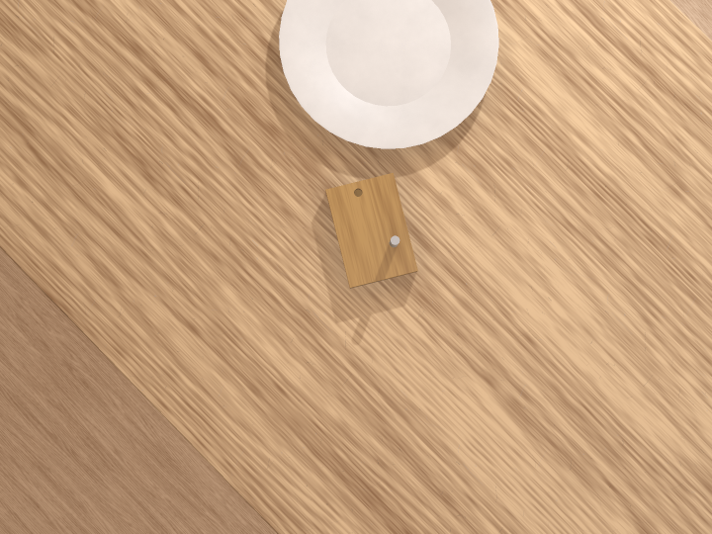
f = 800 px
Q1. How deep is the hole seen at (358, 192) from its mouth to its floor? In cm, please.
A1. 0.8

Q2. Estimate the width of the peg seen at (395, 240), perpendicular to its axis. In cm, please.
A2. 1.1

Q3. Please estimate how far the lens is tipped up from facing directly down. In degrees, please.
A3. 3

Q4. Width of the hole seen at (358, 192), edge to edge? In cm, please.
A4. 1.0

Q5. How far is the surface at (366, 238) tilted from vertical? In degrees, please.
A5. 90

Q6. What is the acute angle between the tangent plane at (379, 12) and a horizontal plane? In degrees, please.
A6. 0

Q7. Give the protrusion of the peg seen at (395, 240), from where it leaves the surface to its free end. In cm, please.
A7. 3.6

